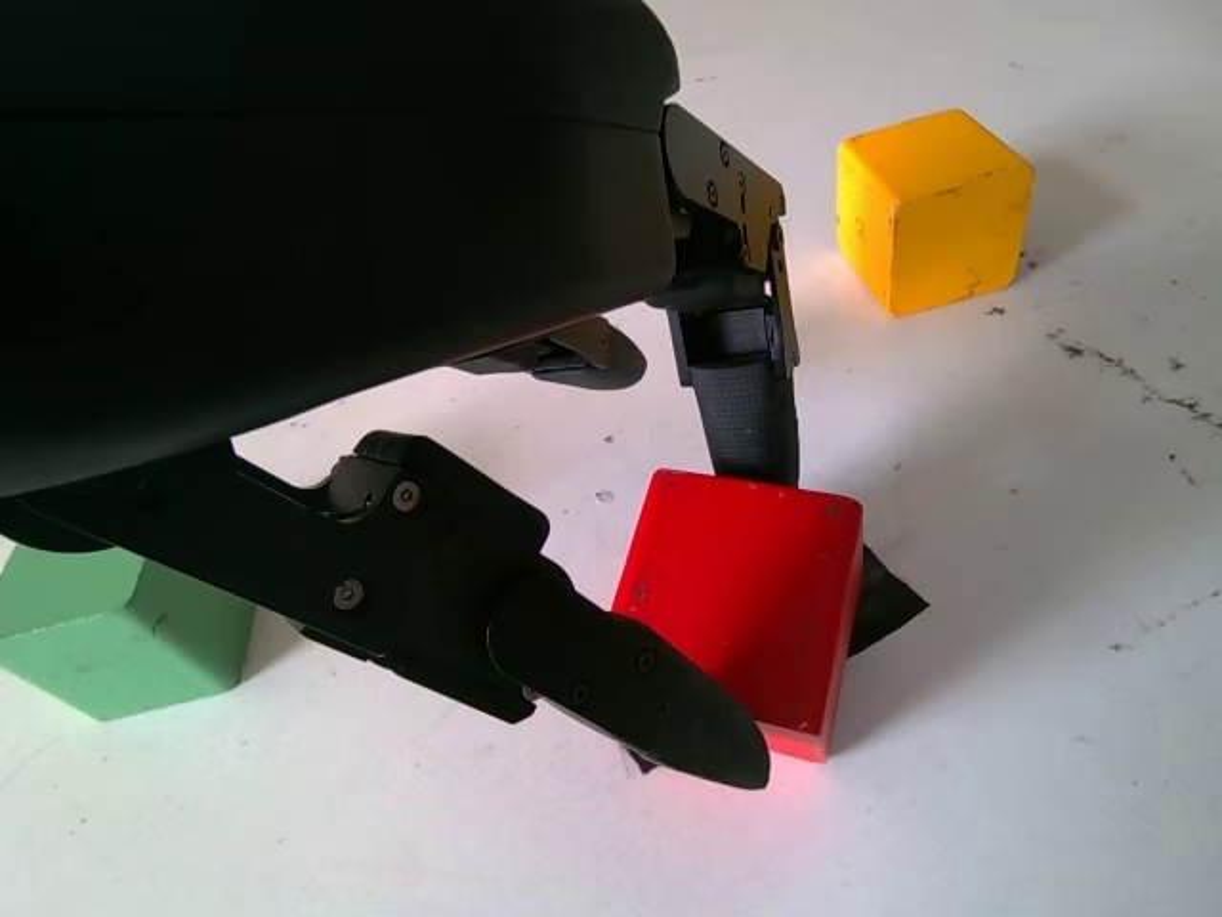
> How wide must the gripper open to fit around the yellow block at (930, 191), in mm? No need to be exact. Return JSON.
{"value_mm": 56}
